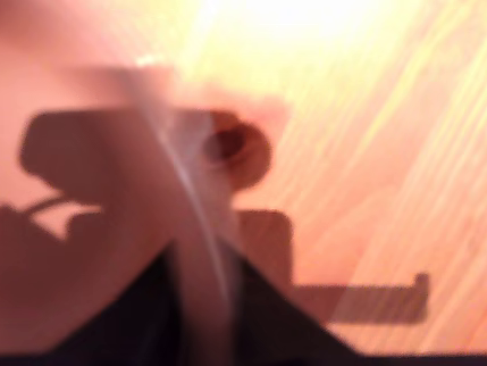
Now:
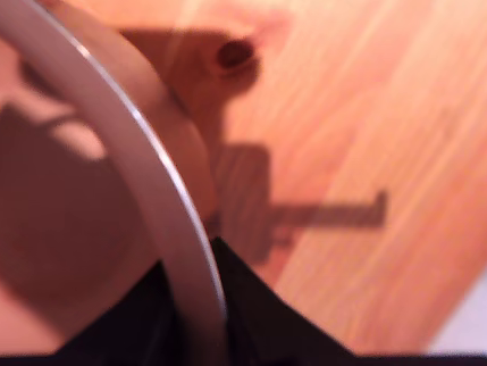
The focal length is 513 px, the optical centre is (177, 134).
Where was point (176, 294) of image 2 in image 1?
on the gripper
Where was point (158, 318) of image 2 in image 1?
on the gripper
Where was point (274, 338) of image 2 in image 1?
on the gripper
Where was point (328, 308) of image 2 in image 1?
out of view
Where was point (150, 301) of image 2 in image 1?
on the gripper
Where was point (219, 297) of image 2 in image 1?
on the gripper
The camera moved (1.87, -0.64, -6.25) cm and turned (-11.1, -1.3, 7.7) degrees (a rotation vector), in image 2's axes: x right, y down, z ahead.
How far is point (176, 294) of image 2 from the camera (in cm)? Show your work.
Match in image 1: it moves with the camera, so can't triangulate
Estimated depth ≈ 9.6 cm
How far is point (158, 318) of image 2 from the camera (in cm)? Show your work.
Match in image 1: it moves with the camera, so can't triangulate
Estimated depth ≈ 9.0 cm
